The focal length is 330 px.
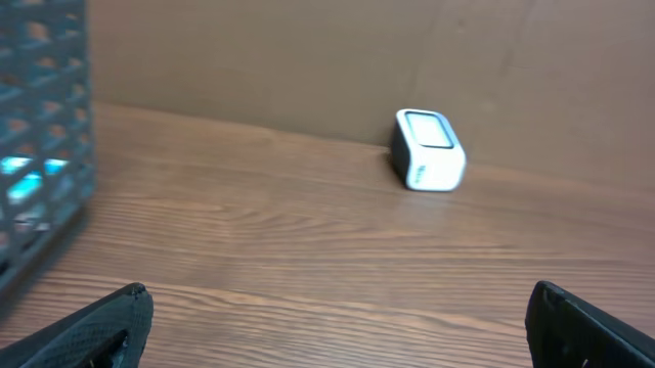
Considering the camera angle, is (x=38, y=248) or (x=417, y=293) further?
(x=417, y=293)

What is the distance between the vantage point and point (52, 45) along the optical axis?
0.224 meters

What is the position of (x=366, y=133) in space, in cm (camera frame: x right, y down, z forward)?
(7.1, -9.7, 62.5)

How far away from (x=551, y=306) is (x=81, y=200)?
1.181ft

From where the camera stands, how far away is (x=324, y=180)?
1.609 feet

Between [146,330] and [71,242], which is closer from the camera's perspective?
[146,330]

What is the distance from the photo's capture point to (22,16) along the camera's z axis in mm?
195

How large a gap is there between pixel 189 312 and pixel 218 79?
0.422 m

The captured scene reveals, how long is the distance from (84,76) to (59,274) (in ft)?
0.554

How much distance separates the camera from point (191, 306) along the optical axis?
0.279 metres

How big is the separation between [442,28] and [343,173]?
0.283 m

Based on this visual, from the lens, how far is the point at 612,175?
2.216 ft

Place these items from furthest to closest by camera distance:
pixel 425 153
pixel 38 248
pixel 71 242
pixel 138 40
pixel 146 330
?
1. pixel 138 40
2. pixel 425 153
3. pixel 71 242
4. pixel 38 248
5. pixel 146 330

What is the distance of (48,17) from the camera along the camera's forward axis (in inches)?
8.49

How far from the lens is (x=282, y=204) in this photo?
423 millimetres

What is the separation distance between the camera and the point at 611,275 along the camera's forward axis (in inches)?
16.38

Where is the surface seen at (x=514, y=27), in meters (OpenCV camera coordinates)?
(0.298, -0.254, 0.529)

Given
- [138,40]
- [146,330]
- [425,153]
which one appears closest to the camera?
[146,330]

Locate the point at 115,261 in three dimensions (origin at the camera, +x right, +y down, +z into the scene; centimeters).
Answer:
(-19.7, 7.0, 30.4)

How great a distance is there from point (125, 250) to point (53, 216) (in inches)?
2.74

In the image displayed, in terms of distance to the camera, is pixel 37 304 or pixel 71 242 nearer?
pixel 37 304

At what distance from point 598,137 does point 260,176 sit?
639 mm

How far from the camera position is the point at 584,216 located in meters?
0.541
